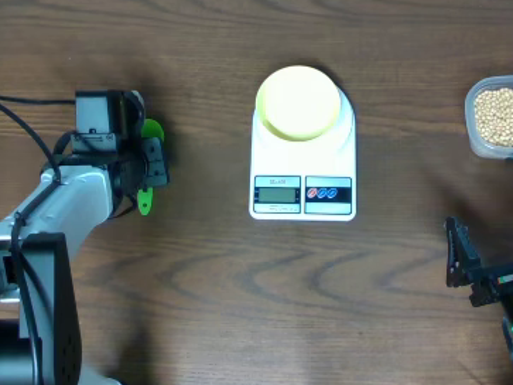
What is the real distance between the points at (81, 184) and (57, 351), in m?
0.19
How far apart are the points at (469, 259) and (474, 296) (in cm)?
5.6
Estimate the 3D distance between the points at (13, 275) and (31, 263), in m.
0.04
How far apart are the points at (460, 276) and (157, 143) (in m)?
0.41
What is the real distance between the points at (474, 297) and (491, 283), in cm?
4.9
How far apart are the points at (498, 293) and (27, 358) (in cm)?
48.2
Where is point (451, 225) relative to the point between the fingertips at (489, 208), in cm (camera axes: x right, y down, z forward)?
-4.9, 1.9, -1.4
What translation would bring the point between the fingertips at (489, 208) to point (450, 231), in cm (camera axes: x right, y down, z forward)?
-4.9, 2.6, -0.9
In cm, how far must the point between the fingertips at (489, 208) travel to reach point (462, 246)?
7.8
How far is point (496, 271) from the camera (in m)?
0.68
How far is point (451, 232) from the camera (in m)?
0.74
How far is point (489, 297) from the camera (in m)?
0.70
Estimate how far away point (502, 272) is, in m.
0.68
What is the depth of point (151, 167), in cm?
85.4
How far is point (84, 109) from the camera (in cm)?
72.6
